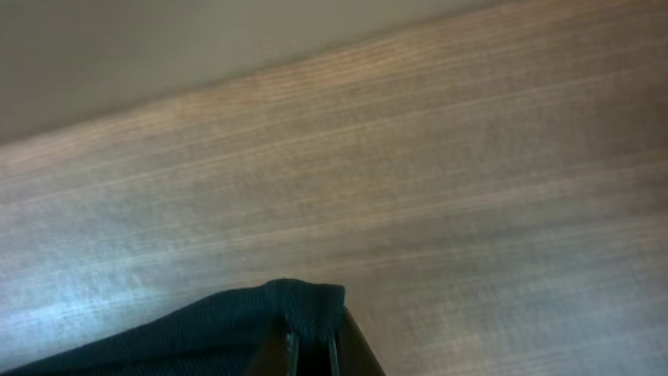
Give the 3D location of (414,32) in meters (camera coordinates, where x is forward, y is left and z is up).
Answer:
(0.222, -0.045, 0.088)

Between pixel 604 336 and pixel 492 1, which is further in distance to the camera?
pixel 492 1

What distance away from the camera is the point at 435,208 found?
0.200m

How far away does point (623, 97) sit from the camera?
8.12 inches

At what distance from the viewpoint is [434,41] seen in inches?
8.67

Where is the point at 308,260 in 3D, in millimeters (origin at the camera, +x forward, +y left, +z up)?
(198, 13, -36)

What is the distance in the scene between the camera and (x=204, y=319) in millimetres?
192

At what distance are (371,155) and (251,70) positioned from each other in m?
0.084

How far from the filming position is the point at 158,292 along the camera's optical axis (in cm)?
19.9

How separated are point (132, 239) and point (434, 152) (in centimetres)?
16.6

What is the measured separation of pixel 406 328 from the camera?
18.8 centimetres

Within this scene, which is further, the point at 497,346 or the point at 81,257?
the point at 81,257

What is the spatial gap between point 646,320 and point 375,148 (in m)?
0.146

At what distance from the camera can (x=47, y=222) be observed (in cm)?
21.2

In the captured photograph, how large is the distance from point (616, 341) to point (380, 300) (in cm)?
10.6

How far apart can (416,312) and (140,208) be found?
15.4cm

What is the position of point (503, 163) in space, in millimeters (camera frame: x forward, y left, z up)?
(203, -86, 13)

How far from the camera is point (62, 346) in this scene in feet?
0.645

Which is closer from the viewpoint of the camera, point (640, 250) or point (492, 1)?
point (640, 250)

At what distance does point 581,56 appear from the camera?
213mm

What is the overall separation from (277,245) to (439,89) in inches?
4.74
